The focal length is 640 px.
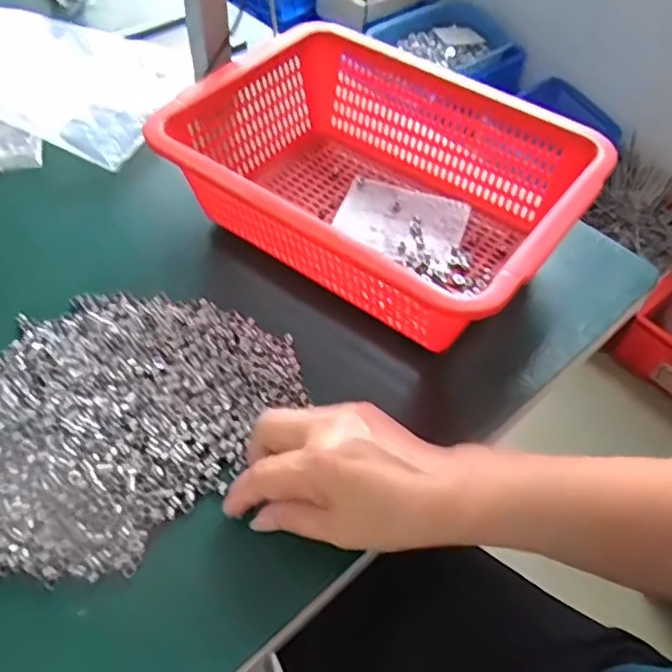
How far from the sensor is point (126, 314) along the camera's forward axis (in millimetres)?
490

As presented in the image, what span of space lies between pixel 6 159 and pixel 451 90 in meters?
0.409

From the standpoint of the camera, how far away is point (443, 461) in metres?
0.362

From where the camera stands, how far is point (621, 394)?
1384mm

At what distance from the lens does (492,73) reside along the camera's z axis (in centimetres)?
186.5

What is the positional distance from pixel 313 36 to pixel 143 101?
0.184m

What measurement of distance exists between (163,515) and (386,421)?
0.148 m

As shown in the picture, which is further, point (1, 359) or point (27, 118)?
point (27, 118)

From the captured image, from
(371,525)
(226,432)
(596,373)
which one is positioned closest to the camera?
(371,525)

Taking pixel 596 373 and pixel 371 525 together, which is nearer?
pixel 371 525

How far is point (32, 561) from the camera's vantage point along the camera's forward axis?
371 mm

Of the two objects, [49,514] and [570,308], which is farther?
[570,308]

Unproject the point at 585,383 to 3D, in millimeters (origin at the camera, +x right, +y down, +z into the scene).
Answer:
(538, 102, 1382)

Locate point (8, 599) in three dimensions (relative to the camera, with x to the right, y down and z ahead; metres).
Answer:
(-0.186, 0.150, 0.365)

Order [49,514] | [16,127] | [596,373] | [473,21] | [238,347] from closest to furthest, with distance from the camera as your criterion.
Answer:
1. [49,514]
2. [238,347]
3. [16,127]
4. [596,373]
5. [473,21]

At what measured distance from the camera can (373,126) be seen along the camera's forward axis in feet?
1.993

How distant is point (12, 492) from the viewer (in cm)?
39.5

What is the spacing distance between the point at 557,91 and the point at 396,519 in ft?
5.672

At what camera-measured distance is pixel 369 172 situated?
0.605 m

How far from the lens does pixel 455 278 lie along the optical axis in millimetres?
517

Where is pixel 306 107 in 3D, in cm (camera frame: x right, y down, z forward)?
(-2.8, -22.1, 61.9)

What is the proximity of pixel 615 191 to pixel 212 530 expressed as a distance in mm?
1574

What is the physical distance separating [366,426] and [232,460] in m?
0.106
